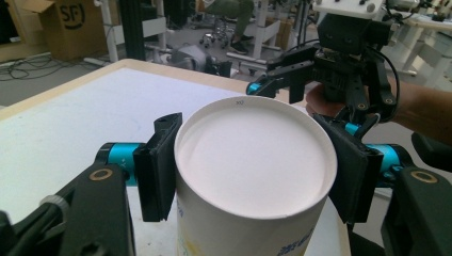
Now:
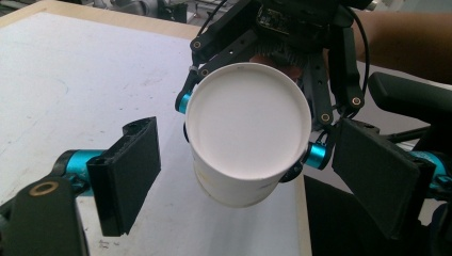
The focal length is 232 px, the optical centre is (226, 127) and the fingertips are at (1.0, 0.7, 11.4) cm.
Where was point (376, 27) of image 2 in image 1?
[416, 95]
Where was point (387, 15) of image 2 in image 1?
[424, 89]
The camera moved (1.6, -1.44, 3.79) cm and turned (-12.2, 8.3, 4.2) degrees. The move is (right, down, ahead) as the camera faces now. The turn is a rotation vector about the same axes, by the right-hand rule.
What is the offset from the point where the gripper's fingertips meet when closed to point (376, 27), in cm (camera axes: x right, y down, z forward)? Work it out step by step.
In image 1: (416, 95)
Lens distortion: small
Corrected for the turn = (416, 95) rotated by (12.2, -8.3, -4.2) degrees = (370, 36)
Disparity in y = 36 - 27 = 9 px, too small to triangulate
Depth by eye: about 22.5 cm
Right of the camera: about 14.8 cm
Down from the camera: about -9.9 cm
From the fingertips = (right, down, depth) - fingertips = (14.8, -9.9, 22.5) - (1.0, 0.7, 11.4) = (13.8, -10.6, 11.1) cm
Between the fingers? no
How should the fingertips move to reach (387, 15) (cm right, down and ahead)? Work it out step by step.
In image 1: (424, 89)
Lens distortion: too large to triangulate
Depth by eye: about 22.7 cm
Right of the camera: about 16.0 cm
Down from the camera: about -11.1 cm
From the fingertips = (right, down, depth) - fingertips = (16.0, -11.1, 22.7) - (1.0, 0.7, 11.4) = (15.0, -11.8, 11.3) cm
Between the fingers? no
